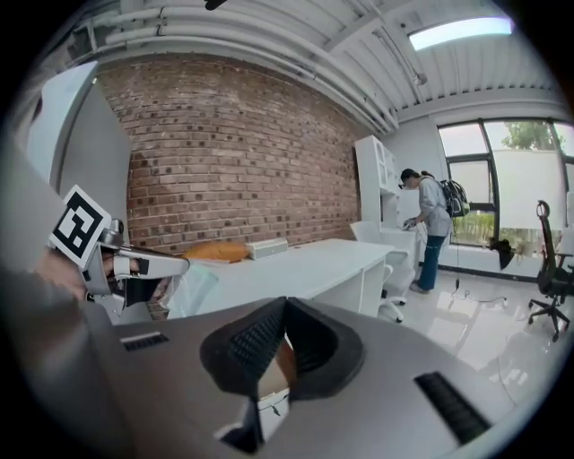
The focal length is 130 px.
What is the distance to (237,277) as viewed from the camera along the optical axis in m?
0.54

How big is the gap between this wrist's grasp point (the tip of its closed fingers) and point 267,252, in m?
0.71

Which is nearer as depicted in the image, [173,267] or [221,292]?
[173,267]

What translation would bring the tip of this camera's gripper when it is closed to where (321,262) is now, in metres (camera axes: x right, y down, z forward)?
(0.168, 0.112, 0.569)

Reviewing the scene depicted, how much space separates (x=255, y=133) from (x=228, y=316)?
3.714ft

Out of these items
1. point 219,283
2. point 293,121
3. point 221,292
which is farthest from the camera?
point 293,121

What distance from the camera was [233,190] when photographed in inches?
32.48

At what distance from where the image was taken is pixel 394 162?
5.788 feet

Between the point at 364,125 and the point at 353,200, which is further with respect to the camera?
the point at 364,125

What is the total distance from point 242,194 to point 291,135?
0.69 metres

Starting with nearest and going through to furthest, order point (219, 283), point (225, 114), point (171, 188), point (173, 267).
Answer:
point (173, 267) → point (219, 283) → point (171, 188) → point (225, 114)

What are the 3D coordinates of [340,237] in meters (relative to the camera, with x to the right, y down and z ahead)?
(0.559, 0.077, 1.451)

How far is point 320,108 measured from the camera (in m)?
1.21

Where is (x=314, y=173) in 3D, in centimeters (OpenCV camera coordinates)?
(22.5, -53.2, 119.2)

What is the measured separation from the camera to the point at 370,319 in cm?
6.5

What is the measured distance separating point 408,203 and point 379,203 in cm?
113.0

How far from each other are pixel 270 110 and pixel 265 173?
0.58 m

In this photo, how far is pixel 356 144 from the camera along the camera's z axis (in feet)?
4.74

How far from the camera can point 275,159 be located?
97.0cm

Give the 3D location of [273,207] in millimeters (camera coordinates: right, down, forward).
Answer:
(-128, -170, 989)

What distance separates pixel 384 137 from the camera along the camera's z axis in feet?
6.77

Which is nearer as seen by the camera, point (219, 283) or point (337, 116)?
point (219, 283)

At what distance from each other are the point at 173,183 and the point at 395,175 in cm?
264.4

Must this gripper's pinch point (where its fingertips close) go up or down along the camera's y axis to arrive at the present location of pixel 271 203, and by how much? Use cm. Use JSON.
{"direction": "up", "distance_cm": 25.5}

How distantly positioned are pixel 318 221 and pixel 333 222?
8.32 inches

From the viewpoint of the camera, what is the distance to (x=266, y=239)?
976 millimetres

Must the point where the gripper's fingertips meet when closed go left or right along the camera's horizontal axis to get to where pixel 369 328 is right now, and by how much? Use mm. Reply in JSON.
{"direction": "right", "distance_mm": 50}
